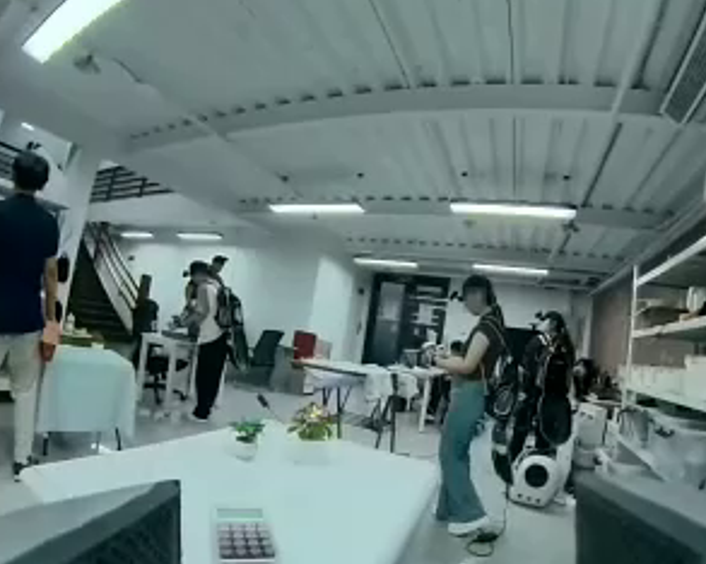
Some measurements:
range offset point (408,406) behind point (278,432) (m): 4.50
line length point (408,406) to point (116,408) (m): 4.30
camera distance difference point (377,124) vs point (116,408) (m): 0.70
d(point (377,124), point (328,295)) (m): 2.48
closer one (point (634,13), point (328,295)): point (634,13)
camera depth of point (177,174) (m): 4.50
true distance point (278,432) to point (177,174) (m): 4.42
